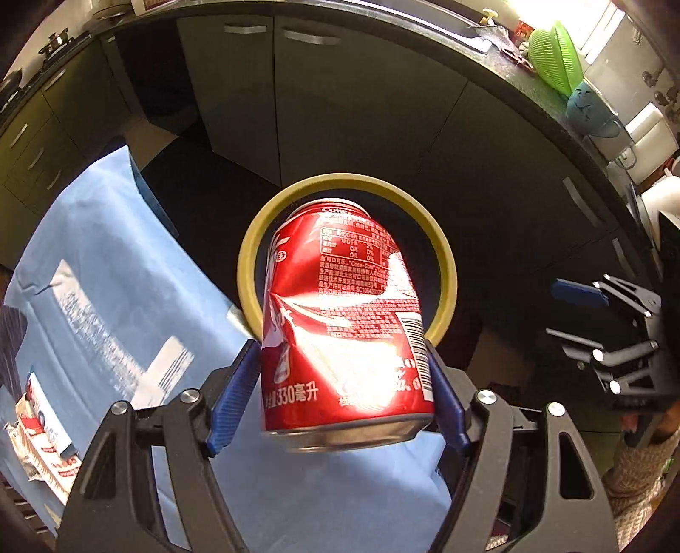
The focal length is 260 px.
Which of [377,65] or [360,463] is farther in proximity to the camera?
[377,65]

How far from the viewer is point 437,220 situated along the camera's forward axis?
63.2 centimetres

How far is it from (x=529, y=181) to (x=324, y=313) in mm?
499

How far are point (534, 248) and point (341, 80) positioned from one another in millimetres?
567

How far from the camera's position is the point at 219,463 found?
15.0 centimetres

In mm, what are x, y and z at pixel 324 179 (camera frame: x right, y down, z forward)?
(-14, -114, 286)

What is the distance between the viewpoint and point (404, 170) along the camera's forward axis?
55.7 centimetres

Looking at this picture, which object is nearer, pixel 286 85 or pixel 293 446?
pixel 293 446

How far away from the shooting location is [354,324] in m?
0.088

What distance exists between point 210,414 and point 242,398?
0.079 feet

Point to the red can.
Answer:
(344,323)

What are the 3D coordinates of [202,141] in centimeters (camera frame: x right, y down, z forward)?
(-61.8, -63.0, 96.2)

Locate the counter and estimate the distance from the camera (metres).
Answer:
[517,88], 0.243 metres

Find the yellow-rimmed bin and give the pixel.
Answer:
(446,272)

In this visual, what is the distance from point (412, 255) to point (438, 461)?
0.828 feet

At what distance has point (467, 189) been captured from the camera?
492 mm

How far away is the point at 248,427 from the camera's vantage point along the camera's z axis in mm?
164

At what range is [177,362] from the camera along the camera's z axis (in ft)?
0.555

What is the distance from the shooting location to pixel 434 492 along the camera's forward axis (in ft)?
0.534

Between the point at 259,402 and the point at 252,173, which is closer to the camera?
the point at 259,402
